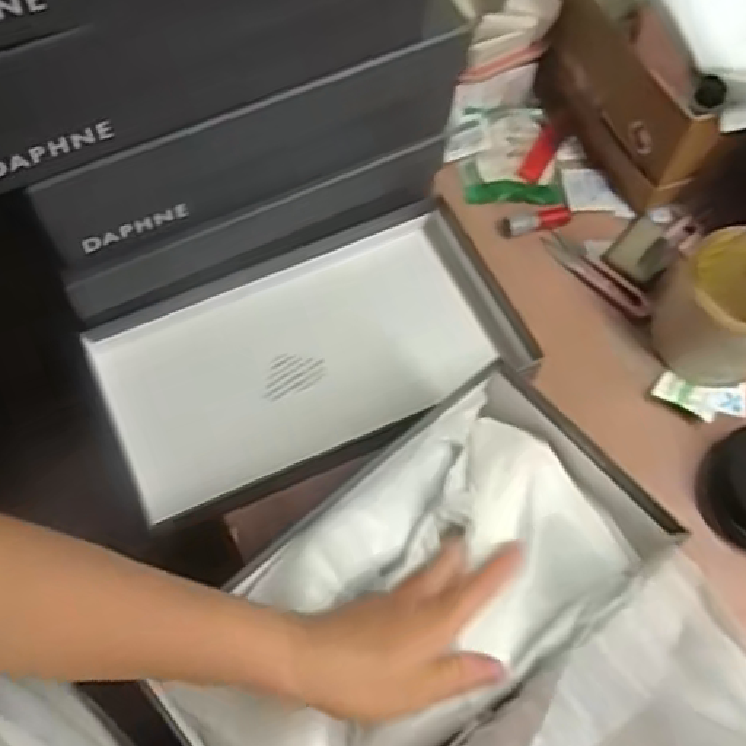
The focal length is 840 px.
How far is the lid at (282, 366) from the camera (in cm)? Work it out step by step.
Edges: (115, 442), (499, 289)
True span ~ 30.9 cm
Span in pixels = sqrt((499 - 115)**2 + (442 - 289)**2) = 413 px
Depth = focal length * true span / span in pixels = 840 * 30.9 / 413 = 62.8 cm
